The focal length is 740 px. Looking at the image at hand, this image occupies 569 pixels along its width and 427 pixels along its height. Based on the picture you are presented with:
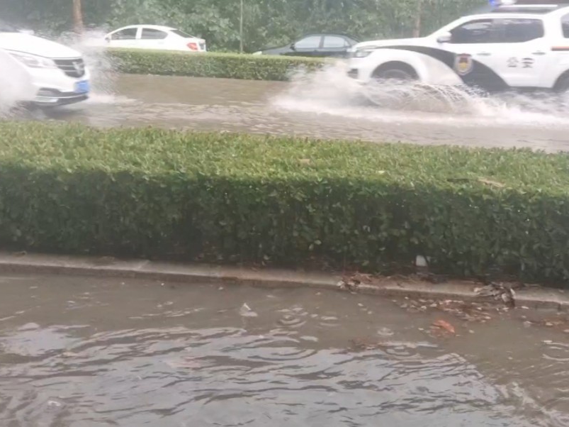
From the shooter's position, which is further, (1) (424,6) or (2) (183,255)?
(1) (424,6)

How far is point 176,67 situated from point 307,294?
52.5 feet

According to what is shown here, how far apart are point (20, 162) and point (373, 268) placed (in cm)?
261

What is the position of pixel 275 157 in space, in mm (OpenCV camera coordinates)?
(-72, -443, 5828)

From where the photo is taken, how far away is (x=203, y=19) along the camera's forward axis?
28.1 m

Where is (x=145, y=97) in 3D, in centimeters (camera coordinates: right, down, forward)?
(-281, -234, 1501)

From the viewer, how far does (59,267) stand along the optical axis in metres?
5.21

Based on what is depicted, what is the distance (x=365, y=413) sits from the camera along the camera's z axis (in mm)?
3661

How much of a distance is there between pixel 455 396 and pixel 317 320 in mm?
1094

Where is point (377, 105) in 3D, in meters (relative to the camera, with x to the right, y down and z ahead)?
(1.74, -2.03, 13.89)

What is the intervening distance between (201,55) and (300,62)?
267 centimetres

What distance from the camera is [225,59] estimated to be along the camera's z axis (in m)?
19.7

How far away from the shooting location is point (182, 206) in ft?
17.1

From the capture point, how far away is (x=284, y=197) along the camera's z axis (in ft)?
16.8

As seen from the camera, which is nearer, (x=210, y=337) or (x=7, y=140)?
(x=210, y=337)

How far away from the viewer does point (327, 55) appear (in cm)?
2304

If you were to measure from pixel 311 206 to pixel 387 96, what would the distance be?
8.99m

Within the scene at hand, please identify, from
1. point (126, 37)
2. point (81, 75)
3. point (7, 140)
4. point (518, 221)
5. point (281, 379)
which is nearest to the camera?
point (281, 379)

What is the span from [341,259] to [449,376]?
142cm

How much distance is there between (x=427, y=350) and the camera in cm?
433

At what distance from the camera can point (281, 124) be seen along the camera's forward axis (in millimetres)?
11860

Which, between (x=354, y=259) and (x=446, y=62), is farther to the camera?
(x=446, y=62)

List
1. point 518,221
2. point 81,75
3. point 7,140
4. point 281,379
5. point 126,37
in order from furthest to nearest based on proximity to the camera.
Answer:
1. point 126,37
2. point 81,75
3. point 7,140
4. point 518,221
5. point 281,379
